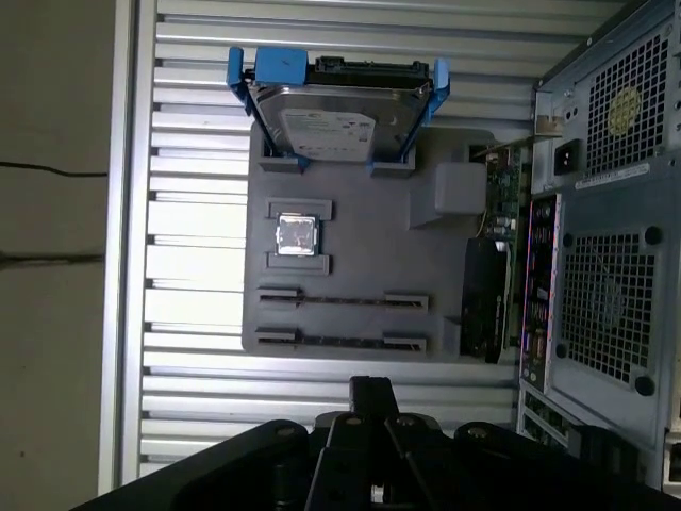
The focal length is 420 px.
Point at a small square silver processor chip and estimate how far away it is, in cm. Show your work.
Location: (296, 229)
Edge pixels: (276, 234), (317, 234)
Apparent span = 317 - 276 = 41 px
Real span ≈ 3.5 cm
Depth = focal length × real span / apparent span = 420 × 3.5 / 41 = 35.9 cm
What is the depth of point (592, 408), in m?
0.266
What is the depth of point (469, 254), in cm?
33.7
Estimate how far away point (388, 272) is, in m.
0.369
